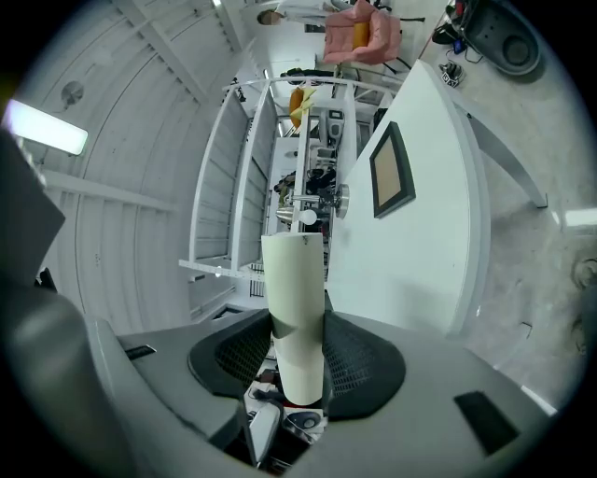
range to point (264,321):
0.073 m
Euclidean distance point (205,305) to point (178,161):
4.892 m
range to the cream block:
0.068 m
